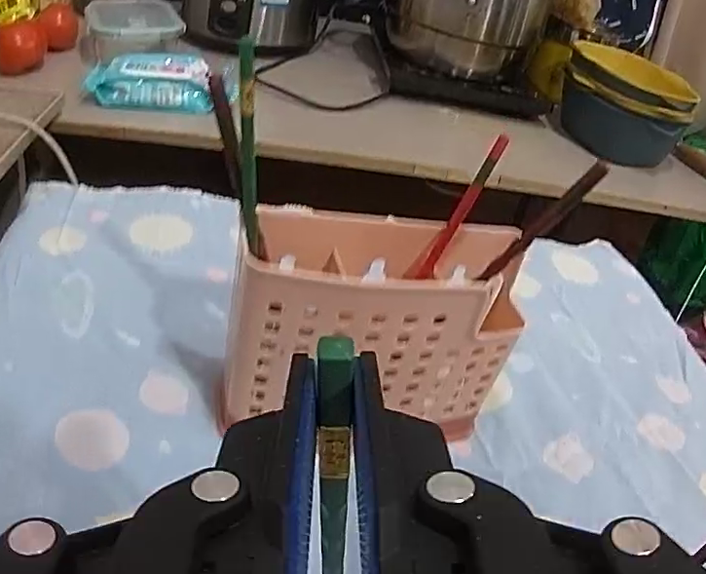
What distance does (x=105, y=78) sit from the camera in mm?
683

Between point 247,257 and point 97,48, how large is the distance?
25.87 inches

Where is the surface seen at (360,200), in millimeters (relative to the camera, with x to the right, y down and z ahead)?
(11, -121, 830)

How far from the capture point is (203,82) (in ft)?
2.395

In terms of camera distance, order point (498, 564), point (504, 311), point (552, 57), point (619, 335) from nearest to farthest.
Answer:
point (498, 564) → point (504, 311) → point (619, 335) → point (552, 57)

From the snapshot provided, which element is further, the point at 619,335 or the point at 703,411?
the point at 619,335

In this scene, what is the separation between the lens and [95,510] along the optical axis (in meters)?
0.318

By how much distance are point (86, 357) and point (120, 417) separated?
0.060 meters

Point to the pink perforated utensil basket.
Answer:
(376, 340)

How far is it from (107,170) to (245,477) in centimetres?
76.0

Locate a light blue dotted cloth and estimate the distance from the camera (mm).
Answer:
(99,361), 405 mm

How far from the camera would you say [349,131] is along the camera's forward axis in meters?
0.768

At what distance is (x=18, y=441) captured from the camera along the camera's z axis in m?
0.335

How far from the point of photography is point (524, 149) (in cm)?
84.8

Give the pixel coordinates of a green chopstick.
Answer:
[332, 516]

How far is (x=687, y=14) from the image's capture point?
1049mm

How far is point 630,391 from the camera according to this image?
0.506 m

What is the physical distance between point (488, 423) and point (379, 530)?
1.283ft

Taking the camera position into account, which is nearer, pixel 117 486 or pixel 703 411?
pixel 117 486

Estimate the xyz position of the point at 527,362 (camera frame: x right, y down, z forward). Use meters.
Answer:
(0.153, 0.068, 0.513)
